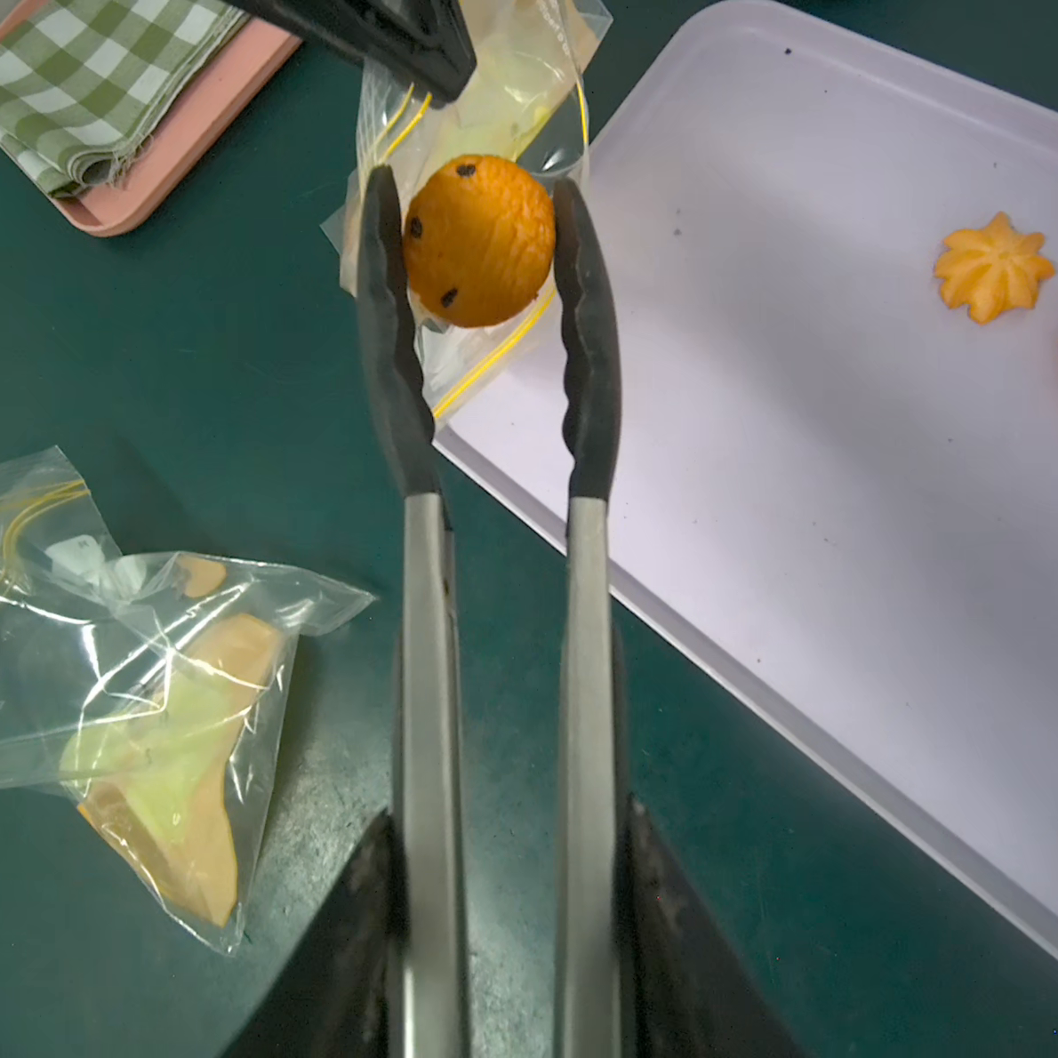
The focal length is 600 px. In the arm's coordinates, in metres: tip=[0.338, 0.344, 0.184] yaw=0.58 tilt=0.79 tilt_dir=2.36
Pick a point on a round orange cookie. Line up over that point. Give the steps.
Round orange cookie: pixel (479, 239)
Going straight down, the gripper lands at: (508, 853)
Offset right in the image ≈ -0.005 m
Offset up in the image ≈ 0.104 m
Image right, in the arm's axes = (cos(yaw), sin(yaw)) = (cos(0.58), sin(0.58)) = (0.836, 0.548)
Image up, in the arm's axes = (-sin(yaw), cos(yaw)) = (-0.548, 0.836)
Move = offset right × image right + offset up × image up = -0.005 × (0.836, 0.548) + 0.104 × (-0.548, 0.836) = (-0.061, 0.084) m
Goal = tip + move = (0.338, 0.344) + (-0.061, 0.084) = (0.277, 0.428) m
Distance to move = √((-0.061)² + 0.084²) = 0.104 m
Lined up to begin with (within 0.02 m)? 0.104 ≥ 0.02, so no
